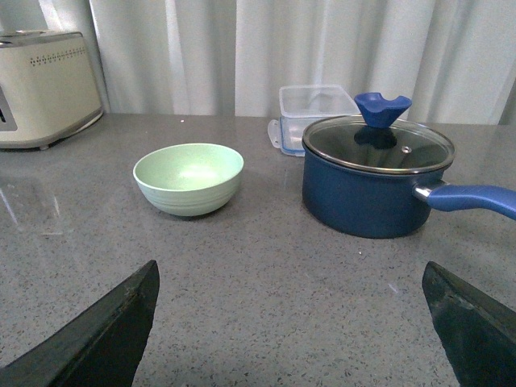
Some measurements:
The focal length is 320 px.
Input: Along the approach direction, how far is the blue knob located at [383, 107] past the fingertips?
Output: About 26.7cm, forward only.
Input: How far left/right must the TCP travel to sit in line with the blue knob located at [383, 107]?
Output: Close to 12.4cm to the right.
